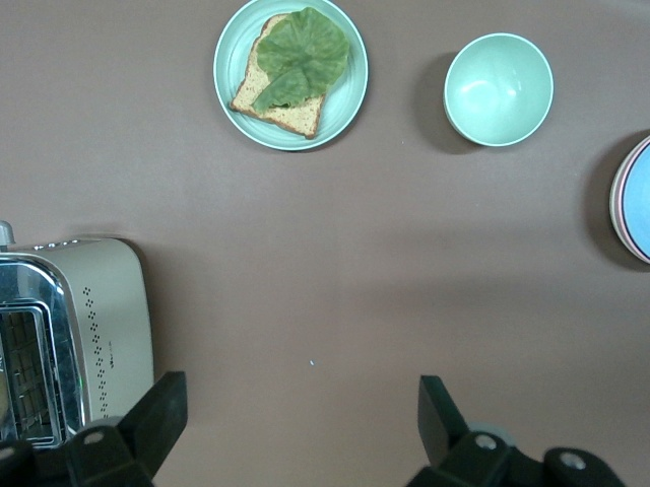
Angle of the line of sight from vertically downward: 6°
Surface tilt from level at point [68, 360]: 9°
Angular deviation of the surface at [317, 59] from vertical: 85°
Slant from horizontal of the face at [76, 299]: 83°
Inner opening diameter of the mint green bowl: 12.6 cm
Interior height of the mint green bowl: 4.7 cm
